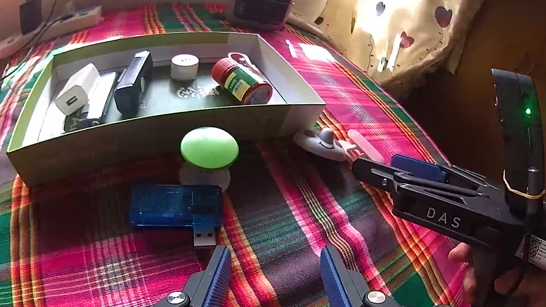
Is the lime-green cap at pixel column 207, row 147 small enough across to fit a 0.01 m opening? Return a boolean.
False
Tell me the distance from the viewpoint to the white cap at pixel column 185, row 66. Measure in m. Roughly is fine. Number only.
0.19
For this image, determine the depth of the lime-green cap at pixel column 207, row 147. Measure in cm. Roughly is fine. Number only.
13
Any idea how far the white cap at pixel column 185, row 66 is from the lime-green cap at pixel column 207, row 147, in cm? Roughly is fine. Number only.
12
